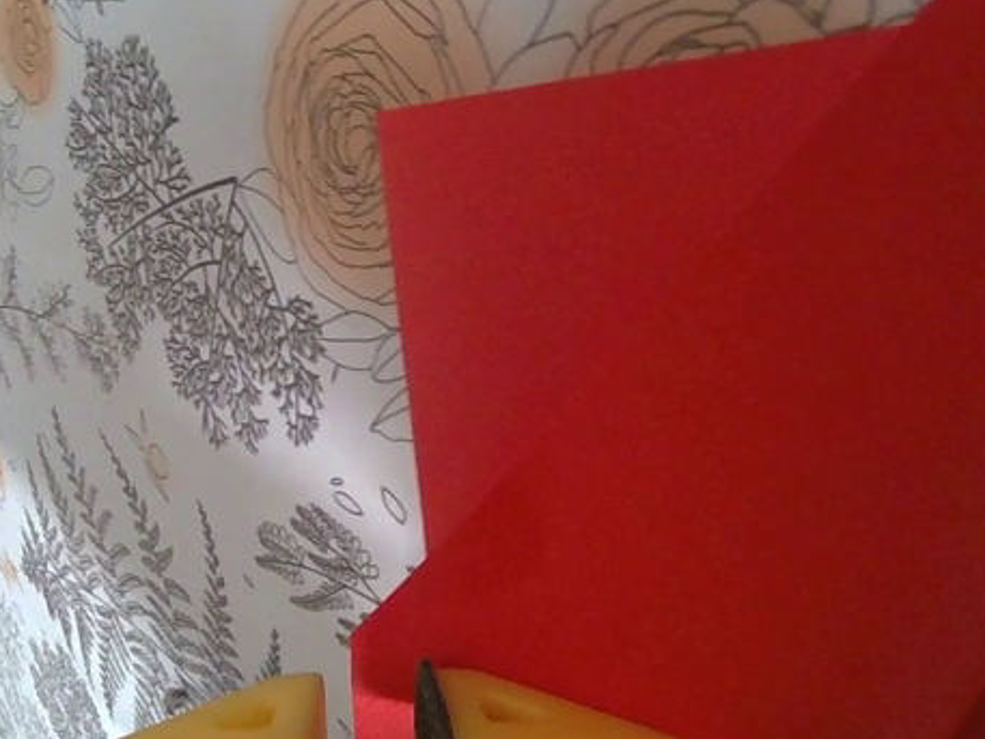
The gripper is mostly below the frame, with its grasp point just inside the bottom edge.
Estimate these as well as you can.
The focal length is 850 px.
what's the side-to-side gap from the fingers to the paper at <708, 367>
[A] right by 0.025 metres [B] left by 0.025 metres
A
